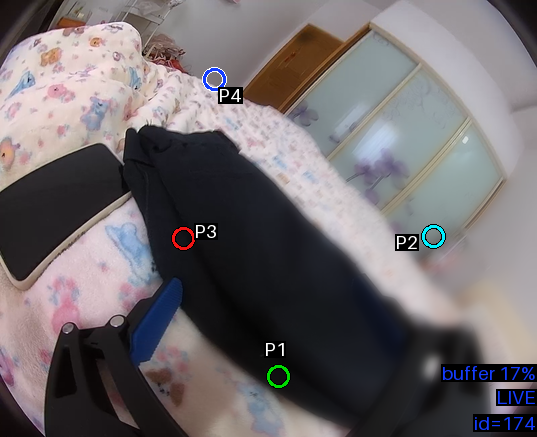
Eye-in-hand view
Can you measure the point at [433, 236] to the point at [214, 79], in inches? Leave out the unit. 134.4
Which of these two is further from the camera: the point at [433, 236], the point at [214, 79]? point at [214, 79]
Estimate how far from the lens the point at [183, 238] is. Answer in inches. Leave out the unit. 5.3
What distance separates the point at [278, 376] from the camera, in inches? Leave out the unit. 4.3
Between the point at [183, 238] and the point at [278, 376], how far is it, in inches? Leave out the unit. 4.5
